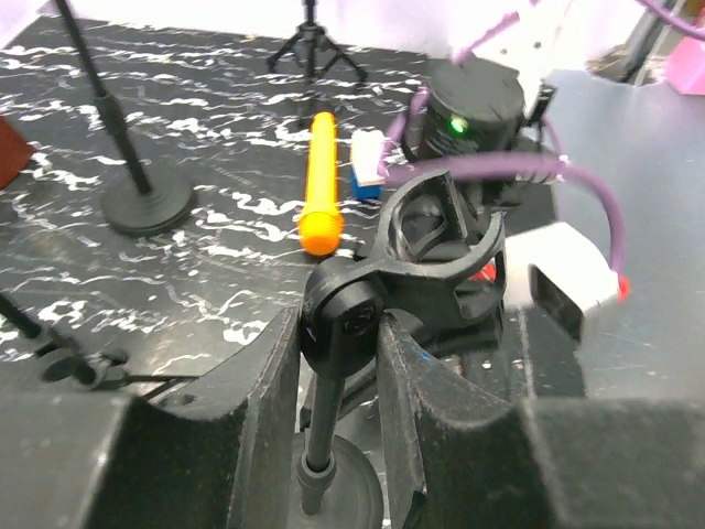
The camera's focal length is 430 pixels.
which one is more distant the spot at pixel (505, 397) or the spot at pixel (535, 45)
Answer:
The spot at pixel (505, 397).
How far is the spot at pixel (131, 163) from me, looking through this camera?
Answer:
46.9cm.
ok so the spot at pixel (315, 46) and the spot at pixel (497, 62), which one is further away from the camera in this shot
Answer:
The spot at pixel (315, 46).
